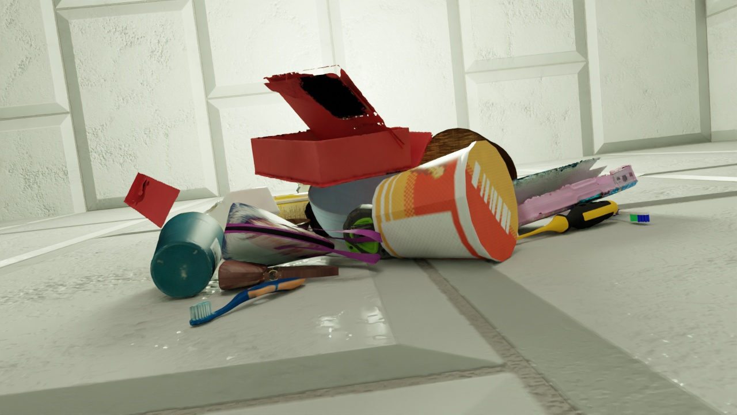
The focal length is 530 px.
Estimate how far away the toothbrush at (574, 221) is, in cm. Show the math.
Edges: (518, 236), (618, 205)
Physical size across the line of sight ≈ 12.9 cm
Size in pixels = √((618 - 518)² + (236 - 205)²) = 105 px
Depth = focal length · physical size / size in pixels = 530 · 12.9 / 105 = 65.1 cm
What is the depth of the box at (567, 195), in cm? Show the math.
Edges: (518, 205), (632, 167)
Physical size across the line of sight ≈ 16.6 cm
Size in pixels = √((632 - 518)² + (205 - 167)²) = 120 px
Depth = focal length · physical size / size in pixels = 530 · 16.6 / 120 = 73.3 cm
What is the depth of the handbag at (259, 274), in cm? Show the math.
Edges: (217, 275), (338, 275)
Physical size across the line of sight ≈ 12.5 cm
Size in pixels = 338 - 217 = 121 px
Depth = focal length · physical size / size in pixels = 530 · 12.5 / 121 = 54.8 cm
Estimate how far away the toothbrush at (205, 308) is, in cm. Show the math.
Edges: (189, 322), (305, 279)
Physical size across the line of sight ≈ 11.1 cm
Size in pixels = √((305 - 189)² + (322 - 279)²) = 124 px
Depth = focal length · physical size / size in pixels = 530 · 11.1 / 124 = 47.4 cm
